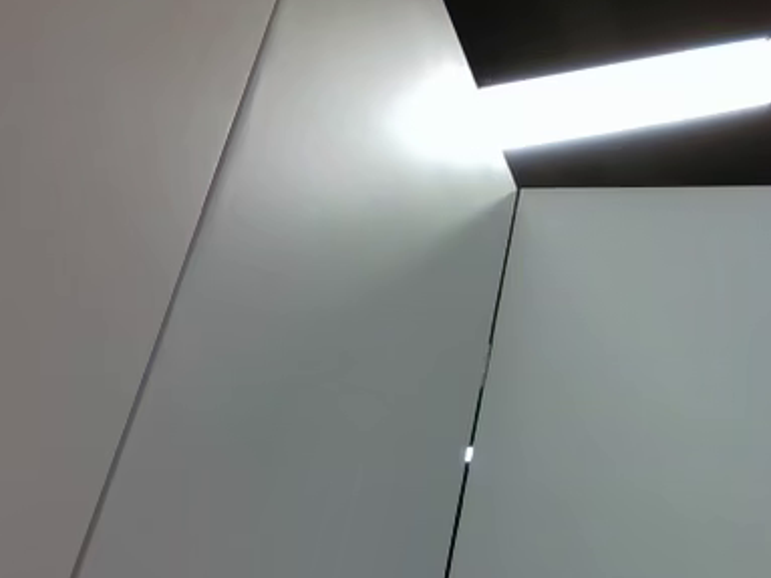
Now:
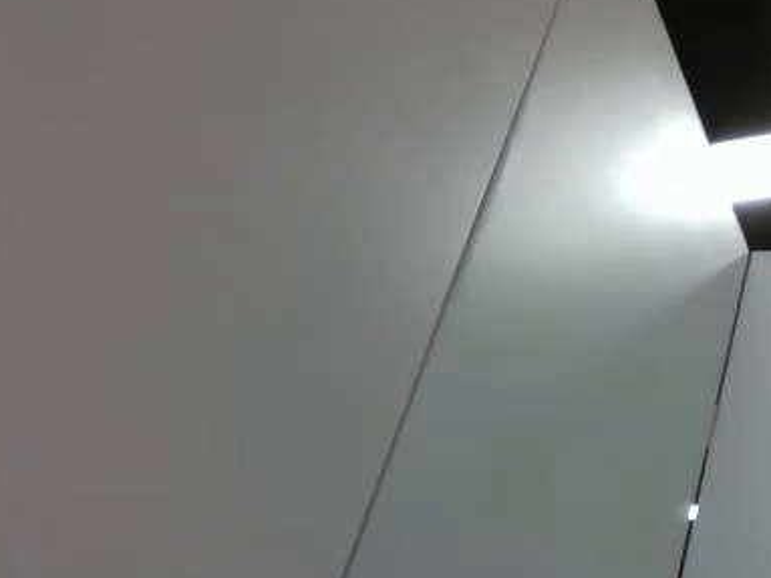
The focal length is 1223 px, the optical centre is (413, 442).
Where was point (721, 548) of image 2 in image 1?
[498, 489]
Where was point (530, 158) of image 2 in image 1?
[280, 83]
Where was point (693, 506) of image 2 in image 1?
[468, 448]
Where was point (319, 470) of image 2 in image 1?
[44, 425]
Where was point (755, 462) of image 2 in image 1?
[528, 401]
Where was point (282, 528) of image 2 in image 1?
[1, 492]
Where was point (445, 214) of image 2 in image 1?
[185, 141]
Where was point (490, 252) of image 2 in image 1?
[238, 184]
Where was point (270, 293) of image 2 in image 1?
out of view
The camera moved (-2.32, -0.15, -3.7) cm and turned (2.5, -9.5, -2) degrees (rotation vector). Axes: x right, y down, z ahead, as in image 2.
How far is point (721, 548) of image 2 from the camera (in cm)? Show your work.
Match in image 1: (498, 489)
Lens distortion: small
Without the rotation = (498, 489) rotated by (-2.5, 9.5, 2) degrees = (704, 551)
Shift in x = 704 − 721 = -17 px
Pixels from centre = 704 − 413 = 291 px
Depth = (focal length × move right − pixels from centre × move ahead) / shift = (1223 × (-2.32) − 291 × (-3.7)) / (-17) = (-2837.36 − (-1076.7)) / (-17) = -1760.66 / (-17) = 103.6 cm
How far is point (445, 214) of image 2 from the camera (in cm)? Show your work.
Match in image 1: (185, 141)
Lens distortion: small
Without the rotation = (185, 141) rotated by (-2.5, 9.5, 2) degrees = (401, 197)
Shift in x = 401 − 445 = -44 px
Pixels from centre = 401 − 413 = -12 px
Depth = (focal length × move right − pixels from centre × move ahead) / shift = (1223 × (-2.32) − (-12) × (-3.7)) / (-44) = (-2837.36 − 44.4) / (-44) = -2881.76 / (-44) = 65.5 cm
